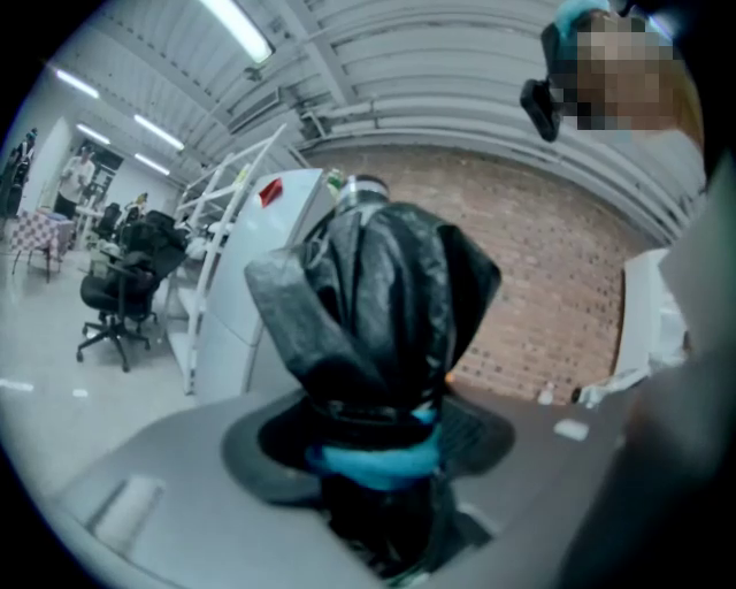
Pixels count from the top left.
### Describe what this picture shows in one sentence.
A fisheye view of an indoor workspace shows a shiny black covering with a blue band in the foreground, with a brick wall, office chairs, and a person standing in the background.

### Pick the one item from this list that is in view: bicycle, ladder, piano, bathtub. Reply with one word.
Ladder

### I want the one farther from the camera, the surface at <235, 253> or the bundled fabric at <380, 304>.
the surface at <235, 253>

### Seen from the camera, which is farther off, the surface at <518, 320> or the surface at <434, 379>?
the surface at <518, 320>

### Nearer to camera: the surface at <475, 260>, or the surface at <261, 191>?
the surface at <475, 260>

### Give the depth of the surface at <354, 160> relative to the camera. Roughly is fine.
143cm

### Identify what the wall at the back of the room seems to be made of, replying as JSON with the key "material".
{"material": "brick"}

